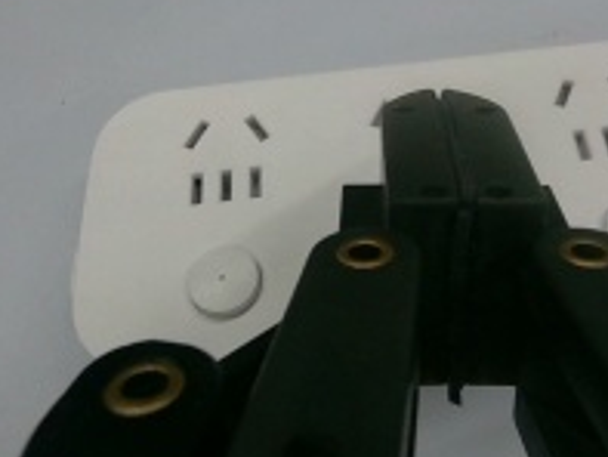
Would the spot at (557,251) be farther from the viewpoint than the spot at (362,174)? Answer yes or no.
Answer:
no
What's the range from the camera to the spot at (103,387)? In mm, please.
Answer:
65 mm
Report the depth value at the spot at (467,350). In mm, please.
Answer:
88 mm
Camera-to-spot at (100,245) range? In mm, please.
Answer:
147 mm
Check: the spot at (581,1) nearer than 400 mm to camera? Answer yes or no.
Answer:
yes
